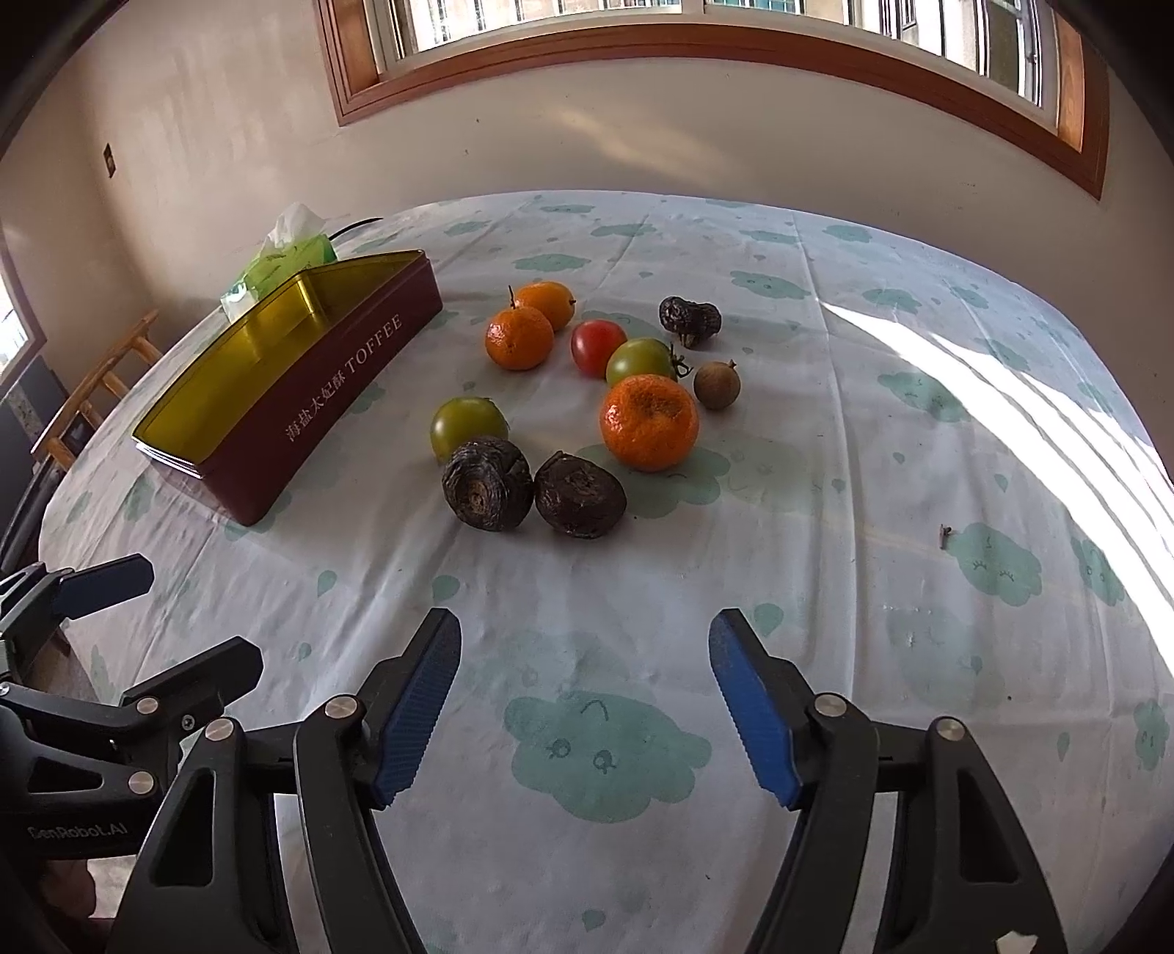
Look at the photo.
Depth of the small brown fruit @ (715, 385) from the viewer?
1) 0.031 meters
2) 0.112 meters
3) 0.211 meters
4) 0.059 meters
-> 3
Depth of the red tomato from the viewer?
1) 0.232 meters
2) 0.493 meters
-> 1
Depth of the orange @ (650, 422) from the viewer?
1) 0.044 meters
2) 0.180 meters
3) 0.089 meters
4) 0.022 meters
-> 2
